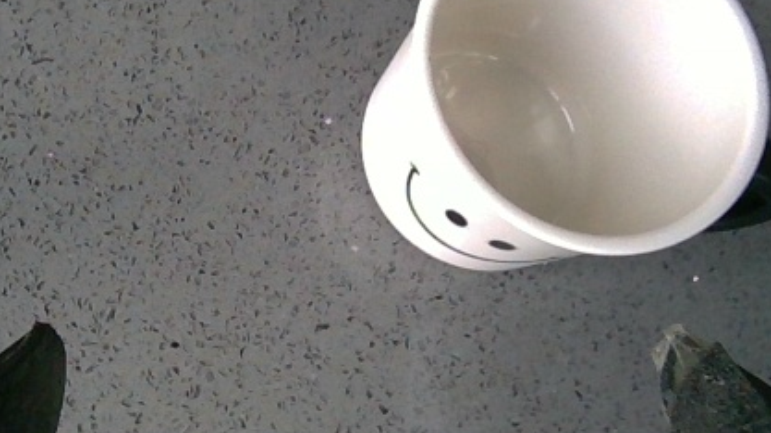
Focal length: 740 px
Question: Should the hand be moved left or right to match up with the mug?
Answer: Right

Question: What is the projected distance from the fingertips to the mug along the approach direction? A rough figure will do.
Answer: 17 centimetres

